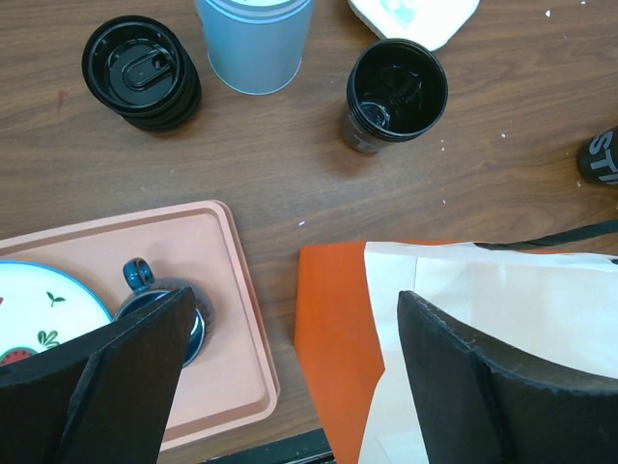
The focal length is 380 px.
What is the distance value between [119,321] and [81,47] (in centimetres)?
41.7

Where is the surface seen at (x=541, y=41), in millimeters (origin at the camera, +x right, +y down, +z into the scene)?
(294, -252, 484)

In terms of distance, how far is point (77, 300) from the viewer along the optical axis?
14.21 inches

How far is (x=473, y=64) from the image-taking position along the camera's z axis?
468 mm

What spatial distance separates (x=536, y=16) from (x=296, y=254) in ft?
1.438

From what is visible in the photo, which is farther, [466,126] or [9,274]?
[466,126]

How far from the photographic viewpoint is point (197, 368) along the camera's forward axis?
1.273 ft

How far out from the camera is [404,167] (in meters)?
0.448

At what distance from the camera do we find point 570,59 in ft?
1.605

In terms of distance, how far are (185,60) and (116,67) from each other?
6.6 cm

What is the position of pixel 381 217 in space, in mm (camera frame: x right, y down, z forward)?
(78, -21, 441)

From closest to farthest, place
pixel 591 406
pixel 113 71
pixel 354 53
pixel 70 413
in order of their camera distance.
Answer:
pixel 591 406
pixel 70 413
pixel 113 71
pixel 354 53

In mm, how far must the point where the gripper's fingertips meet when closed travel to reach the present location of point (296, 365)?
295

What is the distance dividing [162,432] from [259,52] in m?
0.316

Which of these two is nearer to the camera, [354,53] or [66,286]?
[66,286]

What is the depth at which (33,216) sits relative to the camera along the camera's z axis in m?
0.384

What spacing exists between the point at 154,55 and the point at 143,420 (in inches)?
13.54

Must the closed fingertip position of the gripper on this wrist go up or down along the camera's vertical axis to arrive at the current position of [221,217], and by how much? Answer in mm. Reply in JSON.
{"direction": "up", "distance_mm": 41}

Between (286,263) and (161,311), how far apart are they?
0.305m

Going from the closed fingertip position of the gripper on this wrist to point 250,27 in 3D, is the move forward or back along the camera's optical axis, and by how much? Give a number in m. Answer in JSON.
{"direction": "forward", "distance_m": 0.152}

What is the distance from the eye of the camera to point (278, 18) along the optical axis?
294mm

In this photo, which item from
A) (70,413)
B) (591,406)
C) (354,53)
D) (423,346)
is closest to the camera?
(591,406)

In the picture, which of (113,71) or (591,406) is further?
(113,71)

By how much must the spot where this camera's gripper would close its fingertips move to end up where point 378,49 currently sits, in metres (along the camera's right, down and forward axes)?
(0.064, -0.190, 0.187)

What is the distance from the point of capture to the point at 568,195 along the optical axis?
0.479 meters

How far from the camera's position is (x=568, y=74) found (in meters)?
0.488

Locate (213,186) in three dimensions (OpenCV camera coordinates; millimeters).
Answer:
(-111, -54, 414)
